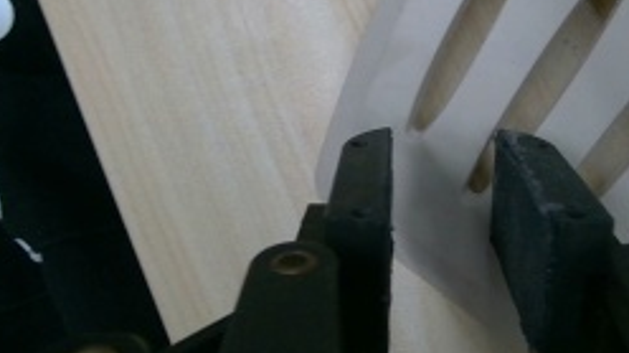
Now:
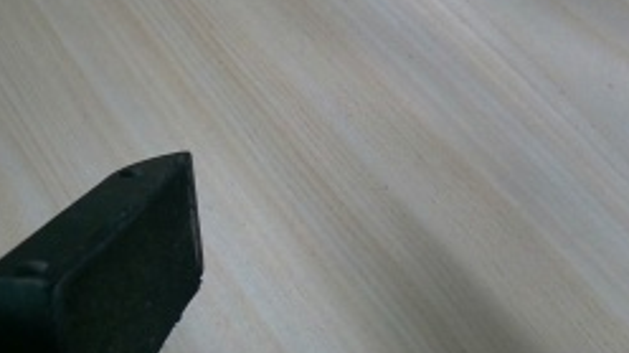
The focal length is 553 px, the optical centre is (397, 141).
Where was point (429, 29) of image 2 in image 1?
out of view
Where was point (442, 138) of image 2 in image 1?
out of view
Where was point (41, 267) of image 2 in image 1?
on the gripper
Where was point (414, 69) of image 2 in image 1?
out of view
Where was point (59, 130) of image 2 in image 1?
out of view
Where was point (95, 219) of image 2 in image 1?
on the gripper
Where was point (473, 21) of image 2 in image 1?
out of view
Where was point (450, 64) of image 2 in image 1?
out of view
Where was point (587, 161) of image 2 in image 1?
out of view
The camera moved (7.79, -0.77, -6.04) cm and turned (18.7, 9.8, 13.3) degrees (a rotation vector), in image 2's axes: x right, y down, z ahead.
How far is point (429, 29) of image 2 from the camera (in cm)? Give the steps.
In image 1: out of view, so can't triangulate
Estimated depth ≈ 19.6 cm
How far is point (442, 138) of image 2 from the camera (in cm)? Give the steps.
In image 1: out of view, so can't triangulate
Estimated depth ≈ 18.3 cm
